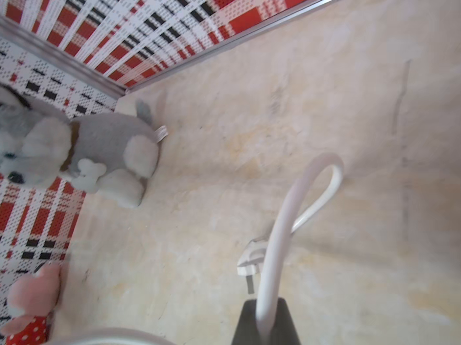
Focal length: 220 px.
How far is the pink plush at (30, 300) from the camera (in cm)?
47.6
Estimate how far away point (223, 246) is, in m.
0.268
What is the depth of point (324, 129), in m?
0.227
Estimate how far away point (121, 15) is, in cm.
44.2
